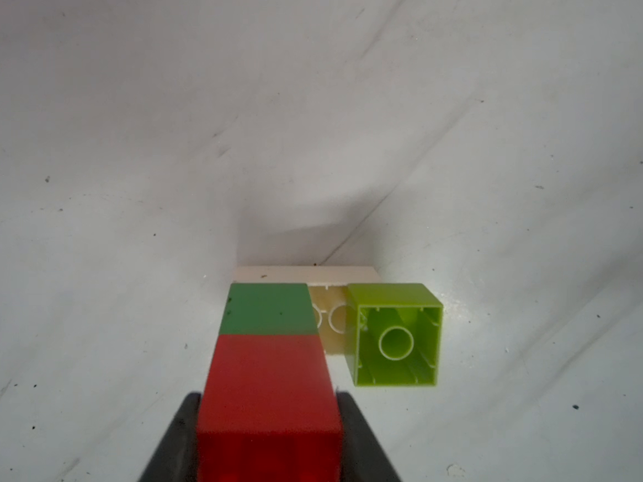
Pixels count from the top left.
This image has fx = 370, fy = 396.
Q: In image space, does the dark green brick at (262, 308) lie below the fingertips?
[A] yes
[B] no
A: [B]
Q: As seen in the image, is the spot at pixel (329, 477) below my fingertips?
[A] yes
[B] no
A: [A]
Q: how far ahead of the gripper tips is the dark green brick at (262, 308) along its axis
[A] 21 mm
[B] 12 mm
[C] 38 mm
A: [C]
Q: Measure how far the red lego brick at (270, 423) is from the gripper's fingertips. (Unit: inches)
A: 0.7 in.
